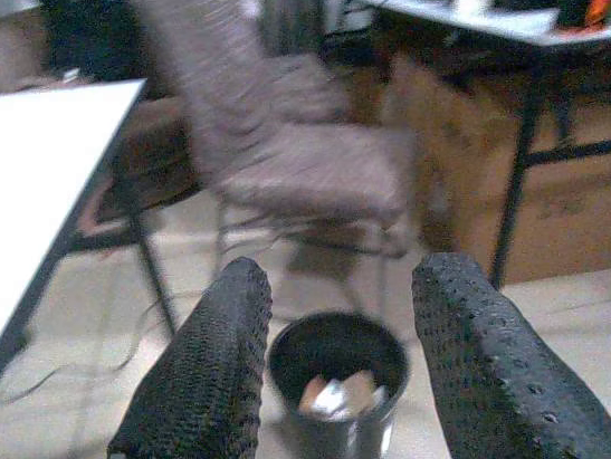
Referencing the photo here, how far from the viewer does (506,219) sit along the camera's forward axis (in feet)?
3.009

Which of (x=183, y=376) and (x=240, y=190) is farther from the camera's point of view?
(x=240, y=190)

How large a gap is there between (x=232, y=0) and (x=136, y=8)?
26.8 cm

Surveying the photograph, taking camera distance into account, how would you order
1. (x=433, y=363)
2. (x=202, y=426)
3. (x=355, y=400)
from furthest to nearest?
(x=355, y=400) > (x=433, y=363) > (x=202, y=426)

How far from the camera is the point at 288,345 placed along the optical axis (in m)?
0.857

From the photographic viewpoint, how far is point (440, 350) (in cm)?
8.3

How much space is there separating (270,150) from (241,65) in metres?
0.206

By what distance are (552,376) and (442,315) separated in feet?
0.078

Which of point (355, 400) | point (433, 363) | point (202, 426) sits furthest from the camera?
point (355, 400)

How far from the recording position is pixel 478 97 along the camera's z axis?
1.018m

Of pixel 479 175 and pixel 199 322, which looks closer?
pixel 199 322

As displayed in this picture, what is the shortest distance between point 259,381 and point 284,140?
1.087 metres

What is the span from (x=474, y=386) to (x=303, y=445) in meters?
0.795

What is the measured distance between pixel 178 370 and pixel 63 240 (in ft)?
1.126

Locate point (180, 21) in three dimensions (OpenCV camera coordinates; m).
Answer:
(-0.247, -0.409, 0.910)

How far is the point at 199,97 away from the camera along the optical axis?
933mm

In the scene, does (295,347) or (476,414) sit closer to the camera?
(476,414)

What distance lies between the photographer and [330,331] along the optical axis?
882 millimetres

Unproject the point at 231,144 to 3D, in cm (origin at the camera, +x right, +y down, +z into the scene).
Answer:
(-16.3, -18.8, 102.0)

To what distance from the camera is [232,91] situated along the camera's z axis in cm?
103.3

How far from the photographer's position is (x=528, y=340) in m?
0.065

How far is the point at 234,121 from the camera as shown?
1028 mm

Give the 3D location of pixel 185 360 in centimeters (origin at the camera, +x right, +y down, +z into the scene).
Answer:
(-1.7, 1.9, 6.5)
